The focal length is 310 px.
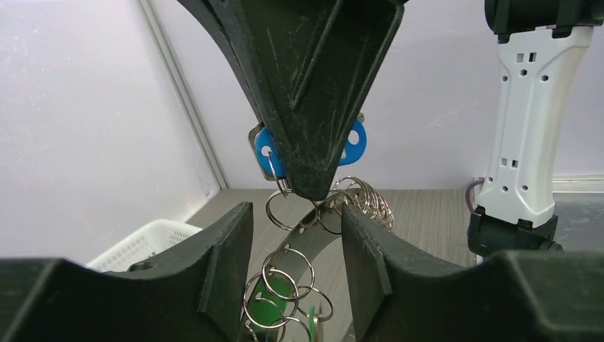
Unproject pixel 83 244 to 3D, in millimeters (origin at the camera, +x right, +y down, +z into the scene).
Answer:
(-473, 155, 660)

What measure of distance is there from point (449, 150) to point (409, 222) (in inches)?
7.25

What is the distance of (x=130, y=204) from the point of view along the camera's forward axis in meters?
0.75

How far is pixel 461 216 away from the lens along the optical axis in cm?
58.8

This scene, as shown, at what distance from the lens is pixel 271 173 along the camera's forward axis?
4.85 inches

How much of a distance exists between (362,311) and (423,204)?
1.977 feet

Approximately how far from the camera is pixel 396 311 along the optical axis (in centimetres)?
6.3

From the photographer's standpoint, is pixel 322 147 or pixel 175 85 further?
pixel 175 85

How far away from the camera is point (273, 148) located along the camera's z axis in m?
0.12

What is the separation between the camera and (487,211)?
35.1 cm

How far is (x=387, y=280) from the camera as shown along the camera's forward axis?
0.07 meters

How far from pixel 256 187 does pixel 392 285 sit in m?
0.90

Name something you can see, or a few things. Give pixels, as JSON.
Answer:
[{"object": "blue key", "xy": [360, 145]}]

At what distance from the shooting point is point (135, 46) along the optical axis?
0.76 m

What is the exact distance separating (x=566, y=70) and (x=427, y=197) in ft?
1.39

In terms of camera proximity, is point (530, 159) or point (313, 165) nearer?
point (313, 165)

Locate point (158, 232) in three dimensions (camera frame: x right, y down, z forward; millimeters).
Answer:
(-310, 129, 662)

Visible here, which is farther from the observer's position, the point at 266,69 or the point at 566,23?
the point at 566,23
